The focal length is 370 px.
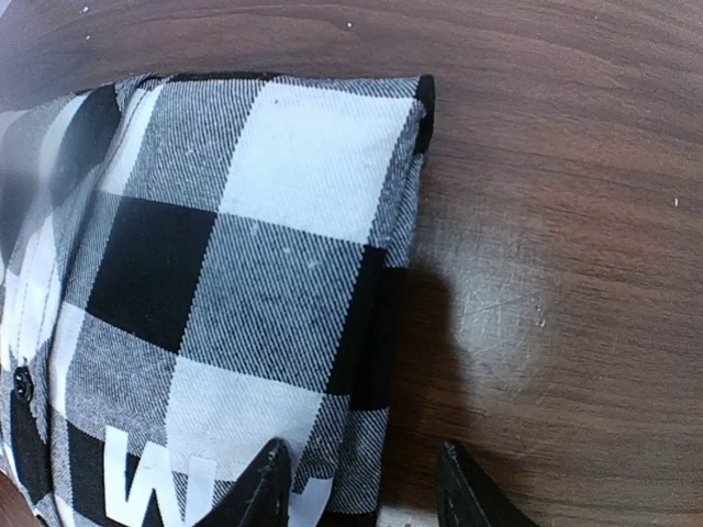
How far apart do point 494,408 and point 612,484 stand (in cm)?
5.6

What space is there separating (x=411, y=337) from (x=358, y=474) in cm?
4.5

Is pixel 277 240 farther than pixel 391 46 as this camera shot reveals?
No

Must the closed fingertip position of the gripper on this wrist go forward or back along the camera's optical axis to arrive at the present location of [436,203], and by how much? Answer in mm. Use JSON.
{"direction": "forward", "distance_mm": 26}

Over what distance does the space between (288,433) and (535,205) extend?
0.100 meters

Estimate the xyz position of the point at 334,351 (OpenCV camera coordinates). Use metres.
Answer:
(-0.005, 0.021, 0.084)

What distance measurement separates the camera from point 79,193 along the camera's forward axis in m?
0.096

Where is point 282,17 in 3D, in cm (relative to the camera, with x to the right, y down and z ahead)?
(-3.5, -11.4, 14.6)

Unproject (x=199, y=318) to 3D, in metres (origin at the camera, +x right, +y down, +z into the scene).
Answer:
(-0.039, 0.014, 0.086)

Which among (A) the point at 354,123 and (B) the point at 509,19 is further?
(B) the point at 509,19

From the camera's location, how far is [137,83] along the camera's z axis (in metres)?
0.103

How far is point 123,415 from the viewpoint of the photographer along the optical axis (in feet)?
0.280

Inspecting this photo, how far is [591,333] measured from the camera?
0.101m

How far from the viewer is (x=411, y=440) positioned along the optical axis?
4.26 inches

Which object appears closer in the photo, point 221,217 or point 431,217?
point 221,217

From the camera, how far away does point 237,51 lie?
14.8 cm

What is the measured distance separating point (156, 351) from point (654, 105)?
0.629 feet

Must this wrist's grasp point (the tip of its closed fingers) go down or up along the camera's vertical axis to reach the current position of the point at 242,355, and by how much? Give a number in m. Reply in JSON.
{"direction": "up", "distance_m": 0.032}

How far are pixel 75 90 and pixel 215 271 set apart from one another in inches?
8.23

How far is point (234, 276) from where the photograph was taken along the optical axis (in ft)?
0.284

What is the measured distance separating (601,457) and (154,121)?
0.179 m

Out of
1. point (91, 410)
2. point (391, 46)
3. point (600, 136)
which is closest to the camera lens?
point (91, 410)

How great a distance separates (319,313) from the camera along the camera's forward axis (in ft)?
0.276

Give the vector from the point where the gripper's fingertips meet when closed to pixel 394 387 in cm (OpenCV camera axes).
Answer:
(1.0, -1.5, 2.0)

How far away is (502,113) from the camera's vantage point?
0.118 m

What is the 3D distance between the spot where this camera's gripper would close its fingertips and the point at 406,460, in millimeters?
23

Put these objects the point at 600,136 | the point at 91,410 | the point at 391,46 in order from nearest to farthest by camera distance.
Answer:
1. the point at 91,410
2. the point at 600,136
3. the point at 391,46
